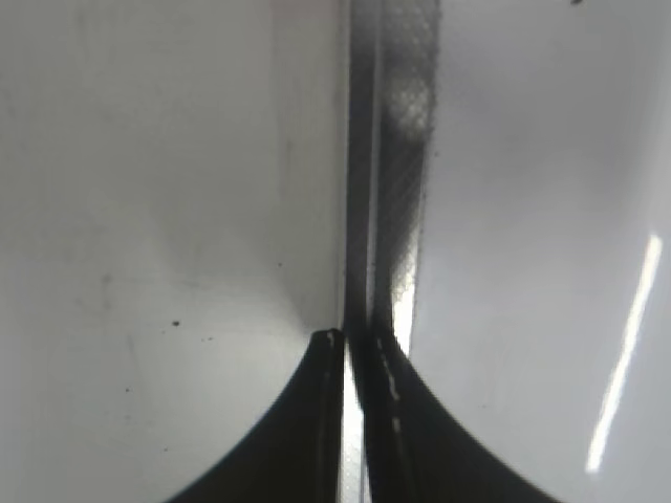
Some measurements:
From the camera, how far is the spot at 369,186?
4.4 inches

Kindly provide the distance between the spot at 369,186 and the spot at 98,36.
2.3 inches

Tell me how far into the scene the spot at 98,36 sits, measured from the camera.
3.8 inches

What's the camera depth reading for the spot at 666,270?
4.7 inches

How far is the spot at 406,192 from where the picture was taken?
4.4 inches

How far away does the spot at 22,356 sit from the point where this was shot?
4.9 inches

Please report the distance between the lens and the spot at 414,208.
4.4 inches

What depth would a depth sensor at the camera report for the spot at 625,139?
4.2 inches

